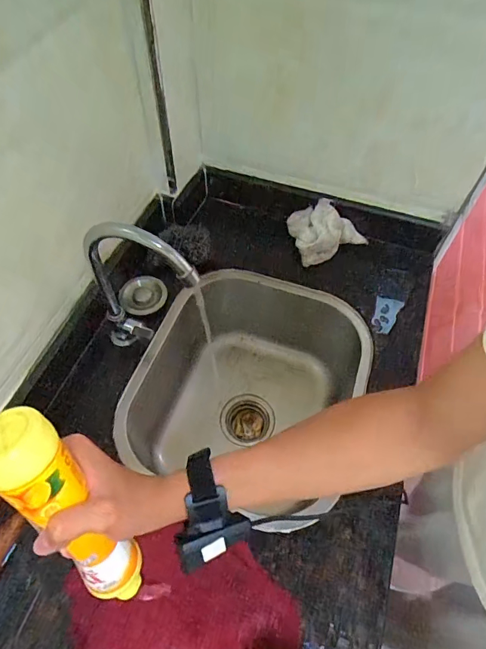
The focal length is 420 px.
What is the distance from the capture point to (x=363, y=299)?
38.51 inches

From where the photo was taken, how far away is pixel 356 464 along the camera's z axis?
1.204 ft

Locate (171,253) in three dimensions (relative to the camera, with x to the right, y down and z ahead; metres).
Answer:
(-0.084, -0.083, 0.498)

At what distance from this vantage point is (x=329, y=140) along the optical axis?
0.735 metres

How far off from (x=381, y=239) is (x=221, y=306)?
36.3 centimetres

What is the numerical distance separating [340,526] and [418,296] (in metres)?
0.563

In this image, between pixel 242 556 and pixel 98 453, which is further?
pixel 242 556

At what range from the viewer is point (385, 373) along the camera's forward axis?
105.4cm

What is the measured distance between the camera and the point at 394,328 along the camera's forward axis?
3.300 feet

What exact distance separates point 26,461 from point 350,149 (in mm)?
700

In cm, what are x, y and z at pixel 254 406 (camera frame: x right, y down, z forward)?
(2.3, 17.3, 89.9)

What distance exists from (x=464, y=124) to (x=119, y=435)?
29.17 inches

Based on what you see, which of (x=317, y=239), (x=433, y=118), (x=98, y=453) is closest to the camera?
(x=98, y=453)

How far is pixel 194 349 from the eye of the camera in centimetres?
85.0

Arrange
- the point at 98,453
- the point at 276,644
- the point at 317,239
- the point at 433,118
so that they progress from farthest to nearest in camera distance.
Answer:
the point at 317,239, the point at 433,118, the point at 276,644, the point at 98,453

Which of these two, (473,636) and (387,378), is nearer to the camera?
(473,636)

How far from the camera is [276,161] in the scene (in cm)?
81.5

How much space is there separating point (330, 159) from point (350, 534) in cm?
62.3

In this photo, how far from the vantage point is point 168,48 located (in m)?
0.692

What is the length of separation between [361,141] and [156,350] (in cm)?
52.0

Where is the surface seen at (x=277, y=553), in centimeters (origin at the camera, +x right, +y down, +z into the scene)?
(4.5, 30.2, 55.7)

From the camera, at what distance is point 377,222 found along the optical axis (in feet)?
2.820

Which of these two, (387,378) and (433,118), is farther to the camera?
(387,378)
